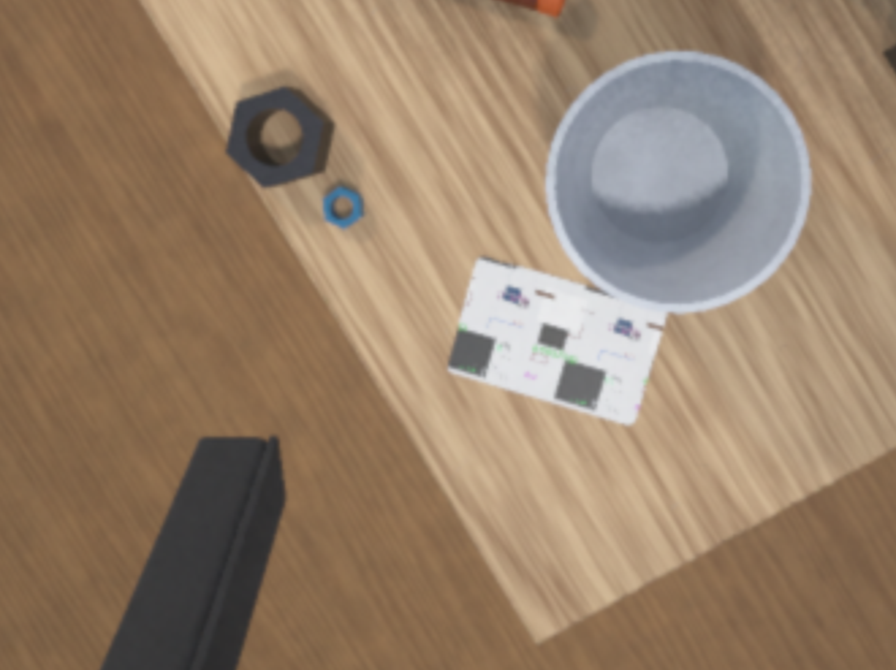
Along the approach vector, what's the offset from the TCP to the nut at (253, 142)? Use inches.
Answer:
Approximately 10.8 inches.
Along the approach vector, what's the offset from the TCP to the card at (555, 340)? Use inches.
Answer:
Approximately 9.4 inches.
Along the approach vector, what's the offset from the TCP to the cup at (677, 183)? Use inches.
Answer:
Approximately 10.3 inches.
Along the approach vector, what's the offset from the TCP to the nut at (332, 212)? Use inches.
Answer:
Approximately 10.4 inches.
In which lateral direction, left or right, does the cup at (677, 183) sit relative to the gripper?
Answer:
The cup at (677, 183)? right.
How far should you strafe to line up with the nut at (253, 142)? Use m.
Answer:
I'd say 0.129 metres left.
